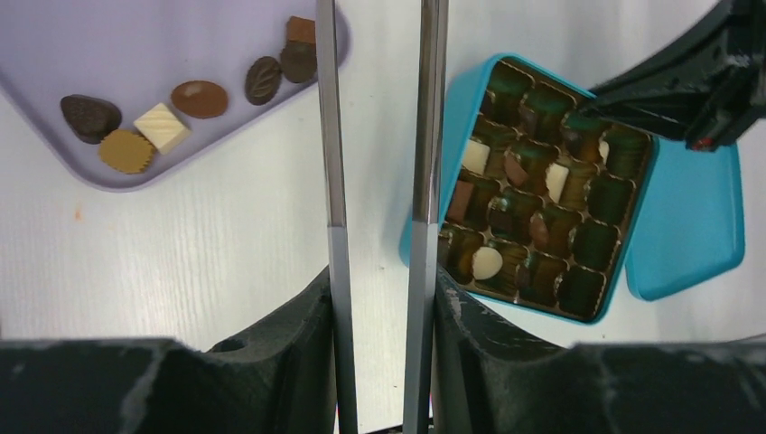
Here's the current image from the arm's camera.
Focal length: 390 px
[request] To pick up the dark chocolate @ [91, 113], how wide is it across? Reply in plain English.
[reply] About 2.7 cm across.
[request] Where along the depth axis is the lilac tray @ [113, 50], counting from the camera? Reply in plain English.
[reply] 26.2 cm or so.
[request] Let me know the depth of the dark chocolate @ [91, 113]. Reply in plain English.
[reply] Close to 24.6 cm.
